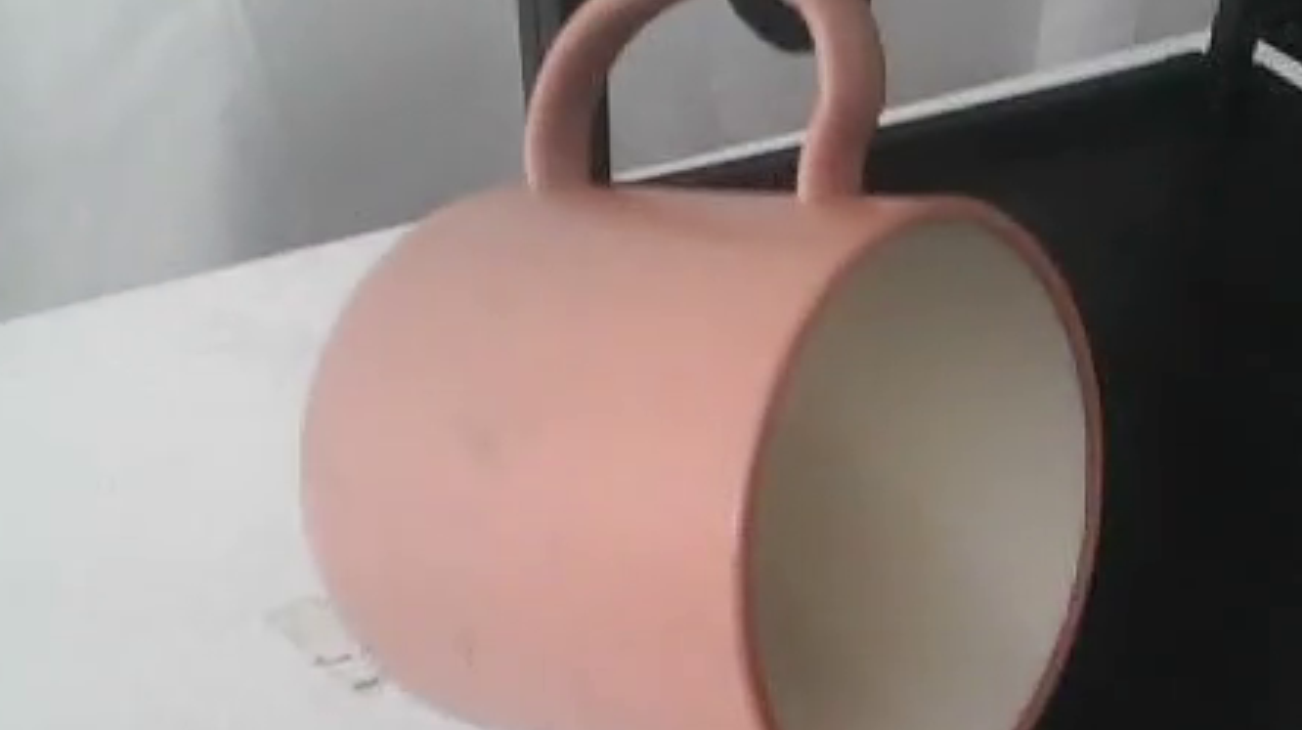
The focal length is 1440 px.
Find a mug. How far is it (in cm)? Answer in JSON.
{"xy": [708, 488], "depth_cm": 16.2}
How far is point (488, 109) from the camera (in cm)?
72.1
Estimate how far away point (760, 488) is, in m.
0.162
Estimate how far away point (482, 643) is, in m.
0.188
